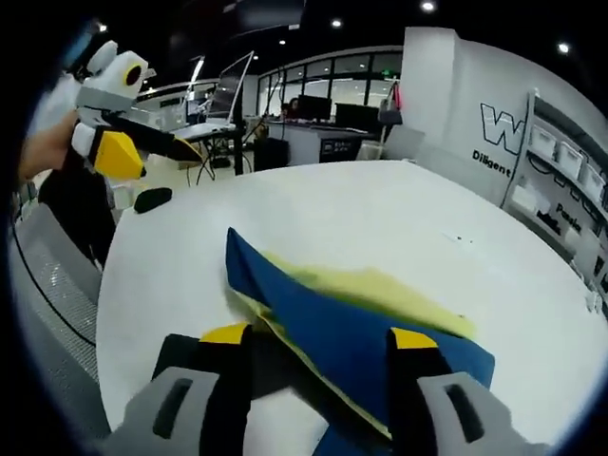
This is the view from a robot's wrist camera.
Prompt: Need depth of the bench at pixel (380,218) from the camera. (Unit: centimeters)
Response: 35.6

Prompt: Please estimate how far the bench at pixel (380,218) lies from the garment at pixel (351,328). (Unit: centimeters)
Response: 26.0

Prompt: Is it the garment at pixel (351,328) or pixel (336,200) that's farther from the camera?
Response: pixel (336,200)

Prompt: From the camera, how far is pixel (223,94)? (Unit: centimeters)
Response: 47.9

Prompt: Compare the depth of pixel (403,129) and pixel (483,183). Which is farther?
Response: pixel (403,129)

